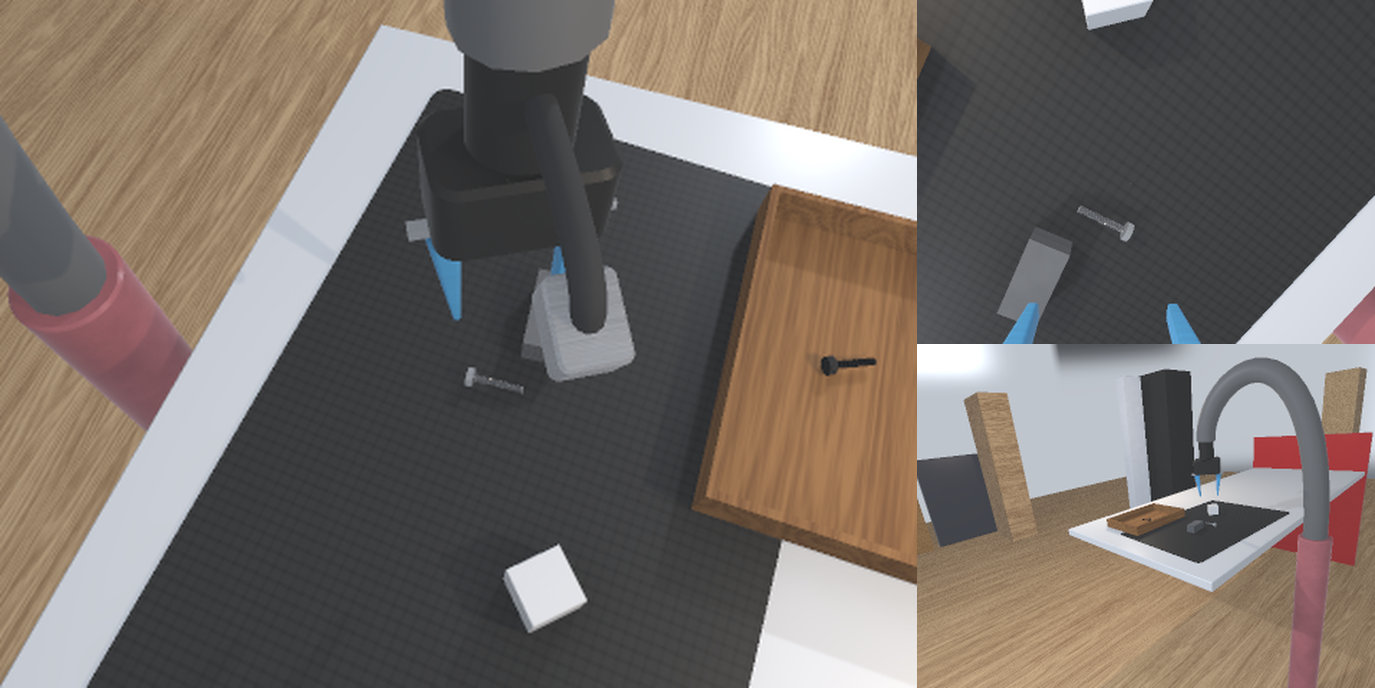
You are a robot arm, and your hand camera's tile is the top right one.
Operator: depth from camera for the bolt near (1111, 224)
A: 74.7 inches
B: 38.0 inches
C: 9.8 inches
D: 19.3 inches
Robot: C
Operator: At what distance from the camera does pixel (1086, 0) appear?
A: 11.0 inches
B: 7.6 inches
C: 15.9 inches
Robot: B
Operator: What's the spatial distance between pixel (1229, 130) and the block near (1036, 274)?
A: 14.5 inches
B: 30.7 inches
C: 3.2 inches
D: 6.9 inches
Robot: D
Operator: How far away does pixel (1154, 98) sit from the point where this was shot?
A: 15.2 inches
B: 6.2 inches
C: 9.7 inches
D: 3.9 inches
Robot: C
Operator: The block near (1036, 274) is how far from the camera?
A: 2.9 inches
B: 9.1 inches
C: 5.1 inches
D: 1.6 inches
Robot: B
Operator: Report the depth value at pixel (1229, 130).
A: 2.5 inches
B: 5.0 inches
C: 10.1 inches
Robot: C
Operator: Straight-line distance, pixel (1086, 0) to the bolt near (1111, 224)?
A: 5.6 inches
B: 10.1 inches
Robot: A
Operator: distance from camera to pixel (1264, 115)?
A: 1.5 inches
B: 2.8 inches
C: 5.4 inches
D: 10.2 inches
Robot: D
